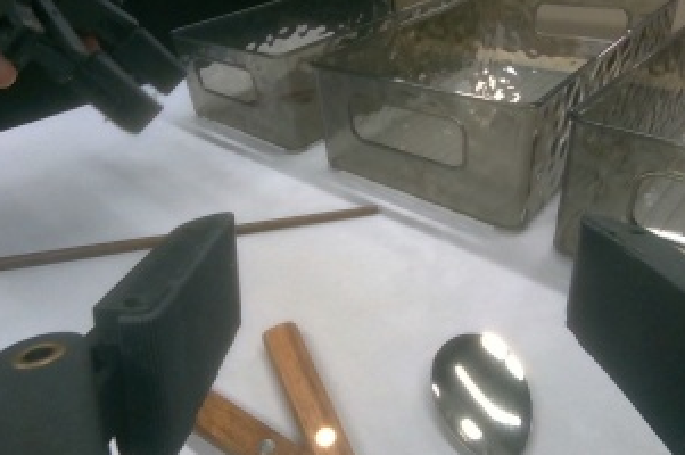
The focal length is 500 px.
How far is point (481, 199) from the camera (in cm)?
27.7
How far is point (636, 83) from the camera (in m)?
0.27
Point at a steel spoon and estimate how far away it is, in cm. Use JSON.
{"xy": [481, 390], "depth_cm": 18.7}
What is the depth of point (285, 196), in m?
0.33
